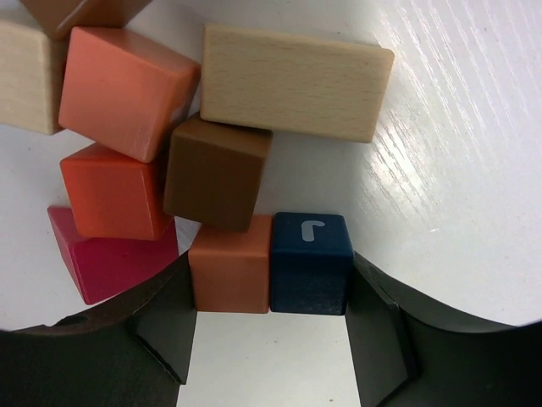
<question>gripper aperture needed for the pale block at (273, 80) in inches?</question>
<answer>I'd estimate 1.1 inches.</answer>
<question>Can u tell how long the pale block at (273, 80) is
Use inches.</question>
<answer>Looks like 2.3 inches.</answer>
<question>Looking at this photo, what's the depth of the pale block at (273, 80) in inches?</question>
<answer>The pale block at (273, 80) sits about 4.2 inches away.</answer>
